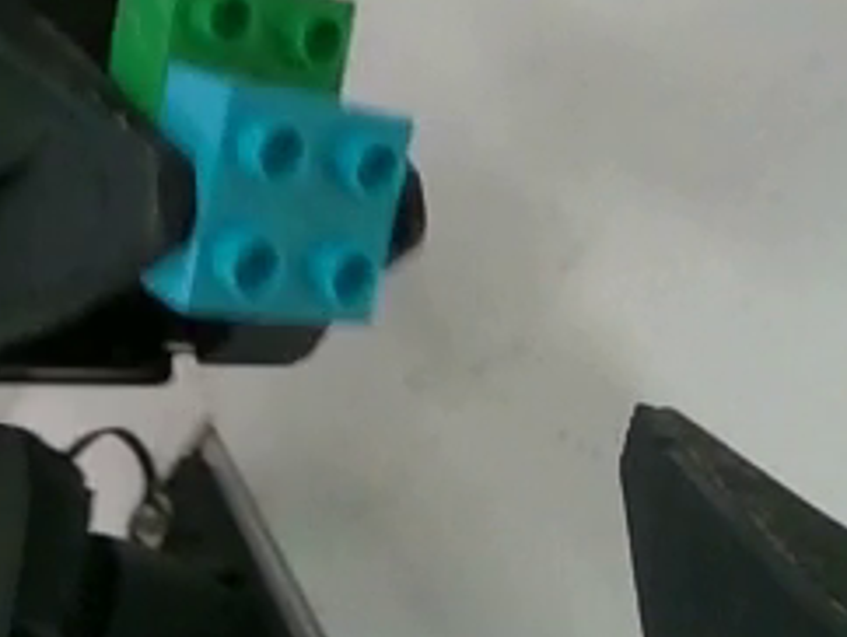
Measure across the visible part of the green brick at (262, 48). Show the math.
Real size ≈ 3.5 cm
Edges: (118, 24), (346, 62)
Apparent size = √((346 - 118)² + (62 - 24)²) = 231 px
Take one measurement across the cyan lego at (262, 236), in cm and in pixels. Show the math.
Real size ≈ 3.2 cm
Edges: (245, 317), (294, 88)
Apparent size = √((294 - 245)² + (317 - 88)²) = 234 px
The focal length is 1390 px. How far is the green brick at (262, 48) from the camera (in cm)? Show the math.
Depth = focal length · real size / apparent size = 1390 · 3.5 / 231 = 21.1 cm
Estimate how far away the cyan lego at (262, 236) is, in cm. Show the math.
Depth = focal length · real size / apparent size = 1390 · 3.2 / 234 = 19.0 cm
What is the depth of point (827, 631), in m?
0.09
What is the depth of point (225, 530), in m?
0.57
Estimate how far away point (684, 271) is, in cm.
42.5
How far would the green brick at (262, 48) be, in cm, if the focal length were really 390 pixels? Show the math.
Depth = focal length · real size / apparent size = 390 · 3.5 / 231 = 5.9 cm
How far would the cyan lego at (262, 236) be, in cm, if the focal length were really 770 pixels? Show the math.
Depth = focal length · real size / apparent size = 770 · 3.2 / 234 = 10.5 cm
